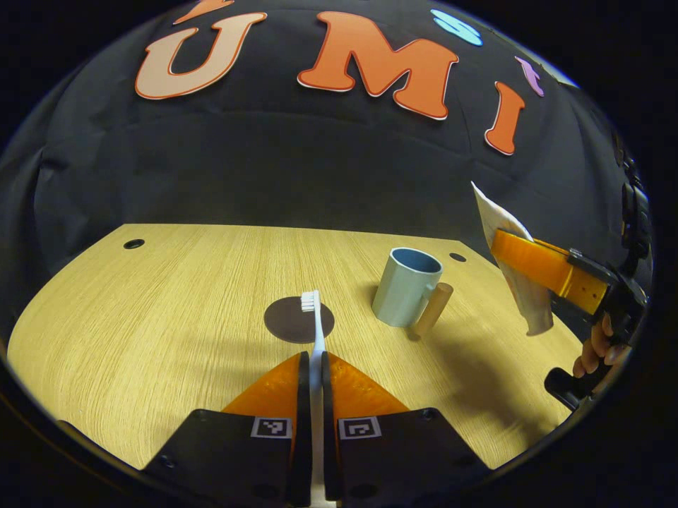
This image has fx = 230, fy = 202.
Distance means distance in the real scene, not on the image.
How far is the spot at pixel (378, 373) away from the spot at pixel (479, 227)? 70.3 cm
How far is the spot at pixel (323, 128) away from the spot at pixel (295, 88)? 13.0 cm
How far is the spot at pixel (276, 224) away from the spot at pixel (203, 365)? 44.5 cm
Please report the distance between the lens and the spot at pixel (276, 224). 55.9 cm
The spot at pixel (479, 227): less than 100 cm from camera? Return a boolean. true
The spot at pixel (323, 128) and the spot at pixel (203, 365): which one is nearer to the camera? the spot at pixel (203, 365)
How much more distant from the viewpoint is the spot at pixel (295, 88) than the spot at pixel (366, 344)? 10.4 cm
